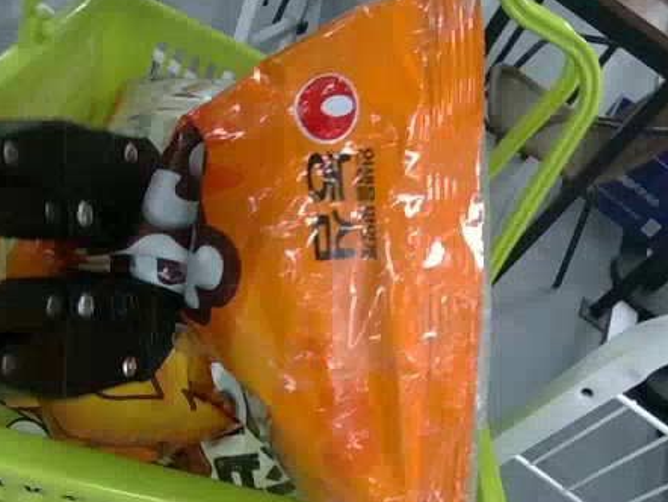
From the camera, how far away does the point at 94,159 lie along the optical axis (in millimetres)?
144

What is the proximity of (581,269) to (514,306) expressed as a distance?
0.421 meters

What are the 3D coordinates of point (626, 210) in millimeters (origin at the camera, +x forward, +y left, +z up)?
(2296, -1174, 162)

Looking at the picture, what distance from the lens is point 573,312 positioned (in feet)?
6.364

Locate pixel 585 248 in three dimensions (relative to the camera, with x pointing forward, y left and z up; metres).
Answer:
(2.188, -0.955, 0.009)

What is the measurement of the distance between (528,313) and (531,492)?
0.567 meters

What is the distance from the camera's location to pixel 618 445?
5.461ft

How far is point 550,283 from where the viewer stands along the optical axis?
1.985 meters

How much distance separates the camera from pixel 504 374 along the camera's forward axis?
166.7 cm

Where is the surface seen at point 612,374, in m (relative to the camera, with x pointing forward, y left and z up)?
(0.230, -0.112, -0.050)

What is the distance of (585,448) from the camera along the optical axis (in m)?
1.617

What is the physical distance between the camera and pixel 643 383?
1772 millimetres

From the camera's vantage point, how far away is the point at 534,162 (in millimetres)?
2394

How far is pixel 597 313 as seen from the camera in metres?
1.937
